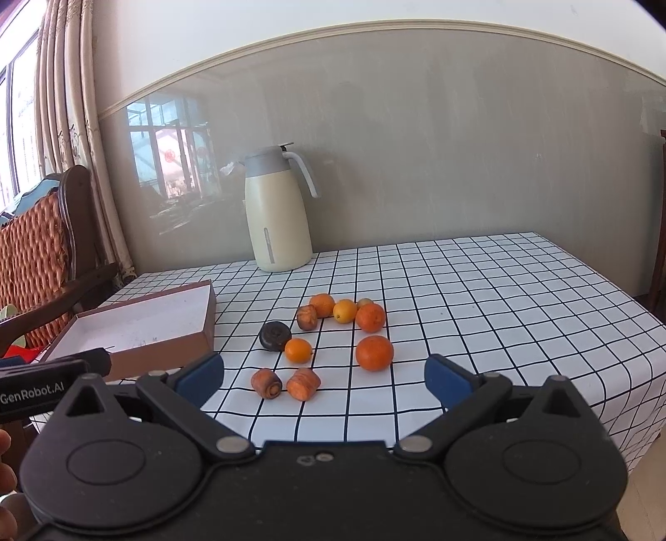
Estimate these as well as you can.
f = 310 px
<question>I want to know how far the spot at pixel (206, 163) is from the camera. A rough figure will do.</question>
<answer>74 cm</answer>
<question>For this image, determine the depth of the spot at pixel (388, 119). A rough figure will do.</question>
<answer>65 cm</answer>
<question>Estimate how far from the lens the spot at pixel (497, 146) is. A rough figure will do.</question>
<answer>63 cm</answer>
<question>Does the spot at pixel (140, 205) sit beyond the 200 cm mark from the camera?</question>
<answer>no</answer>
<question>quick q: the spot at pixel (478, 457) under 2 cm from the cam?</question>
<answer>no</answer>
